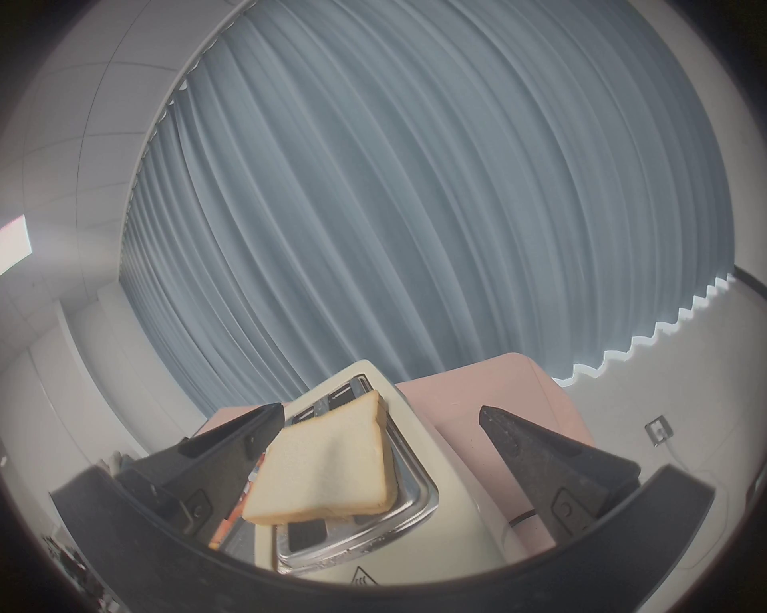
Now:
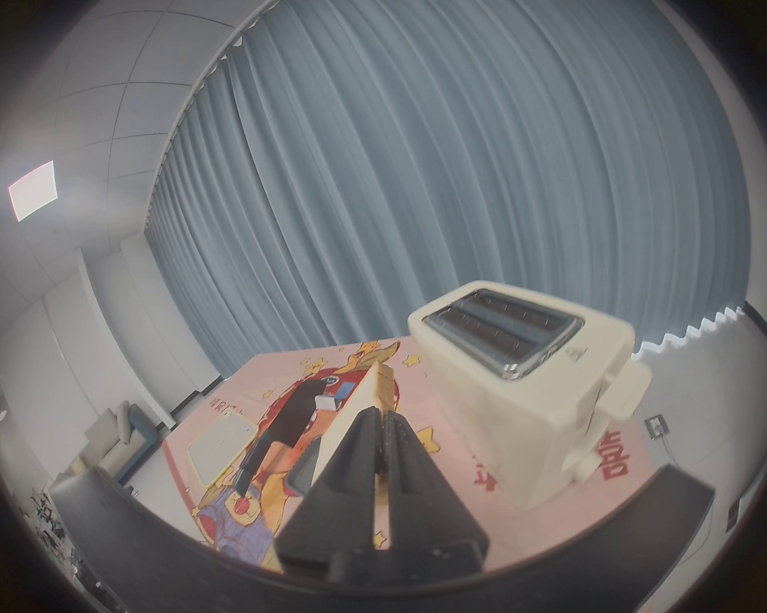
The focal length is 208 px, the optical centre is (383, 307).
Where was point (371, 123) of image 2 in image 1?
[304, 157]
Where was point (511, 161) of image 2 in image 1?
[454, 171]
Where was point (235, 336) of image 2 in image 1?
[215, 382]
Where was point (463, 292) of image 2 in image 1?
[338, 379]
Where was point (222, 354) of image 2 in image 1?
[207, 400]
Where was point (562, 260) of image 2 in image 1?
[529, 269]
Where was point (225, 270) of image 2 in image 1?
[195, 319]
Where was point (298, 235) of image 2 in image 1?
[252, 280]
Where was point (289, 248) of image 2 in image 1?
[245, 295]
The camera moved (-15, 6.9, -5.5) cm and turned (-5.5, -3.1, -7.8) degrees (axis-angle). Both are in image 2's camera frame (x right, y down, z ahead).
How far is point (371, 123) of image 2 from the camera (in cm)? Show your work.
Match in image 1: (304, 157)
Lens distortion: too large to triangulate
Depth by eye ≈ 71.9 cm
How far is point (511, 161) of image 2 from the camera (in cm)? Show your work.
Match in image 1: (454, 171)
Lens distortion: too large to triangulate
Depth by eye ≈ 63.3 cm
